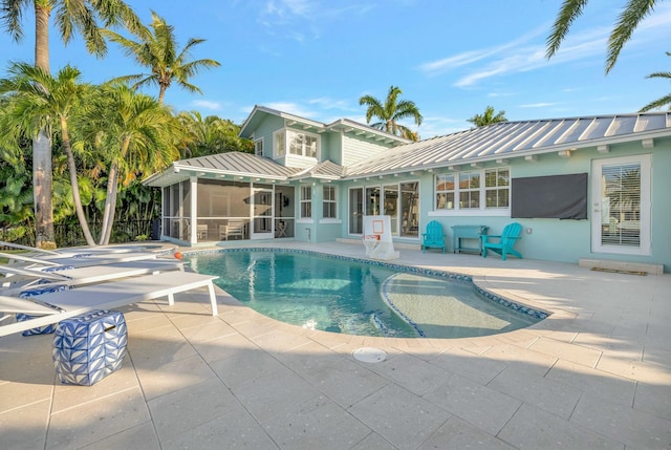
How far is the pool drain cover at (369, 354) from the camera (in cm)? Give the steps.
Edges: (352, 354), (387, 354)
Real size ~ 32.2 cm
Apparent size = 387 - 352 = 35 px
Focal length ~ 300 px
Distance from the camera = focal length * real size / apparent size = 300 * 32.2 / 35 = 276.0 cm
